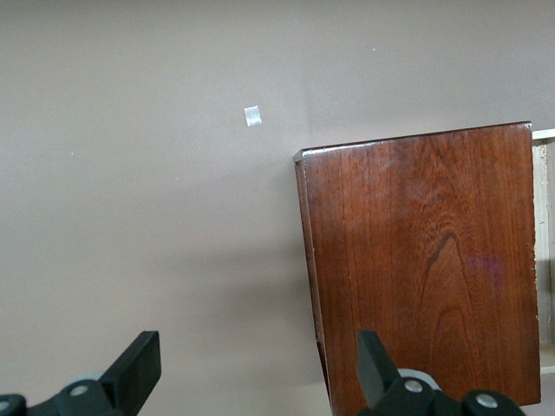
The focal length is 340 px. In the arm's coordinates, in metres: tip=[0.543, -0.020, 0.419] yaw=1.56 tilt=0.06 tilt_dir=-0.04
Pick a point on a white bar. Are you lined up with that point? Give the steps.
White bar: at (538, 134)
Spot straight below the gripper: (274, 212)
Error right in the picture ≈ 0.325 m
Error up in the picture ≈ 0.111 m
Picture right, in the arm's axes = (cos(yaw), sin(yaw)) = (cos(1.56), sin(1.56)) = (0.011, 1.000)
Picture up, in the arm's axes = (-sin(yaw), cos(yaw)) = (-1.000, 0.011)
Move = error right × picture right + error up × picture up = 0.325 × (0.011, 1.000) + 0.111 × (-1.000, 0.011) = (-0.107, 0.326) m
New position = tip + move = (0.543, -0.020) + (-0.107, 0.326) = (0.436, 0.306) m
Length of the move = √((-0.107)² + 0.326²) = 0.343 m
Lined up (within 0.02 m)? 0.343 ≥ 0.02, so no
